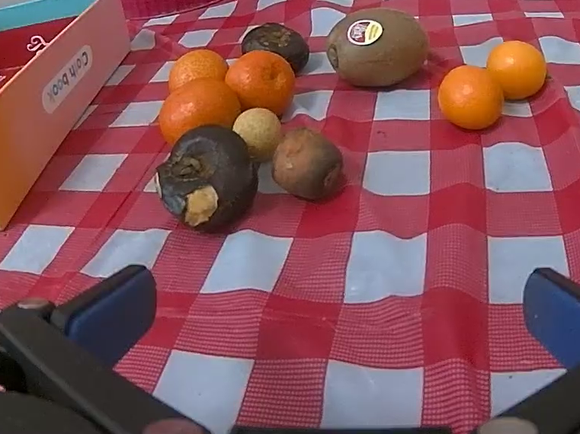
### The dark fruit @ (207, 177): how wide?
4.3 cm

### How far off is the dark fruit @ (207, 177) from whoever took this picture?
23.0 cm

